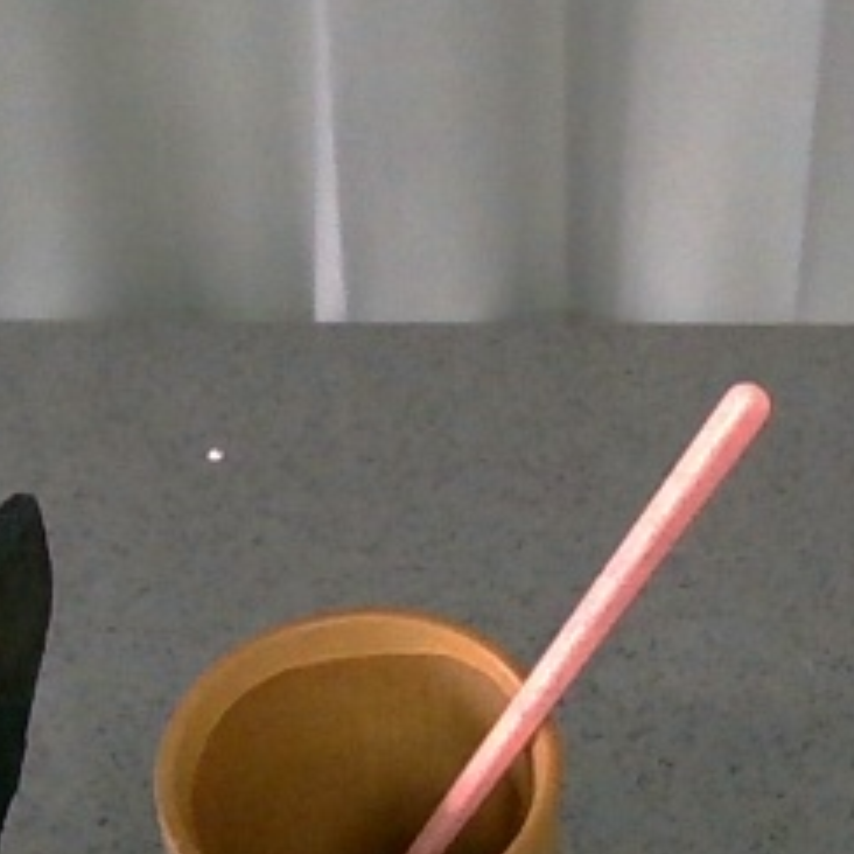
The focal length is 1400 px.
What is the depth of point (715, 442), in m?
0.263
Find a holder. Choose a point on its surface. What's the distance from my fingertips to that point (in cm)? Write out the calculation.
Where the fingertips would meet: pixel (589, 538), depth ≈ 10.0 cm
Holder: pixel (358, 852), depth ≈ 33.2 cm
Ahead = object depth - fingertip depth = 33.2 - 10.0 = 23.2 cm
Right of the fingertips ≈ -3.7 cm
Down from the fingertips ≈ 12.7 cm
Distance = sqrt(ahead^2 + right^2 + down^2) = sqrt(23.2^2 + (-3.7)^2 + 12.7^2) = 26.7 cm
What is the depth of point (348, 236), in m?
0.649
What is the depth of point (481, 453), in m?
0.583
